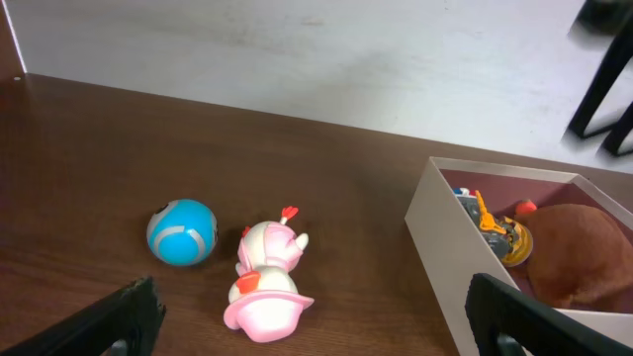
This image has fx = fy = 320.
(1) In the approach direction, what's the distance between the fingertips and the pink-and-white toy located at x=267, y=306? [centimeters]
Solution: 9.3
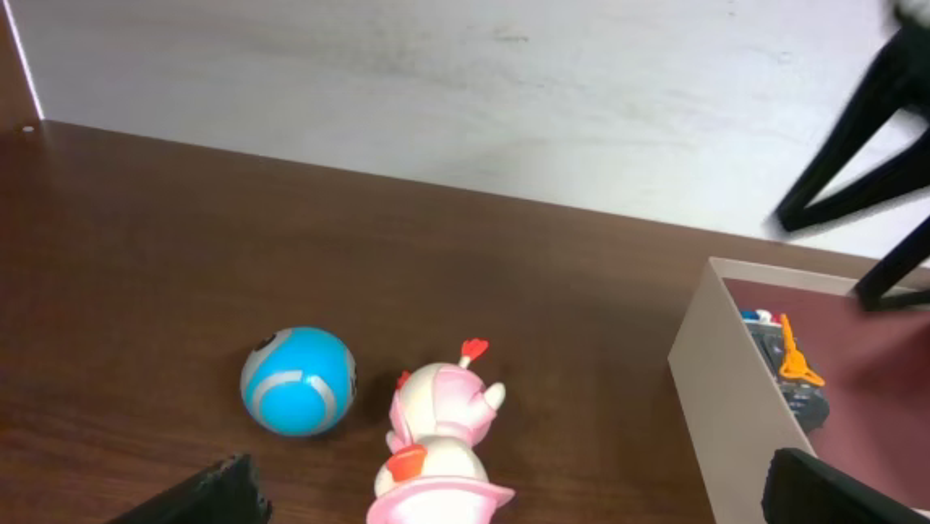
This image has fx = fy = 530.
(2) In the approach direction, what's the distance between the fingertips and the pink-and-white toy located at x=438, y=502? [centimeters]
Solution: 9.4
